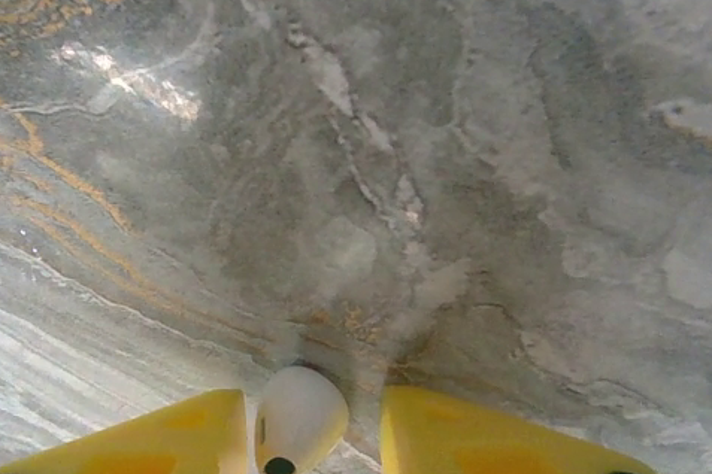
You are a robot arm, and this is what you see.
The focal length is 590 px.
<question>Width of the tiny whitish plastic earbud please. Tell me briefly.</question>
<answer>1.6 cm, roughly.</answer>
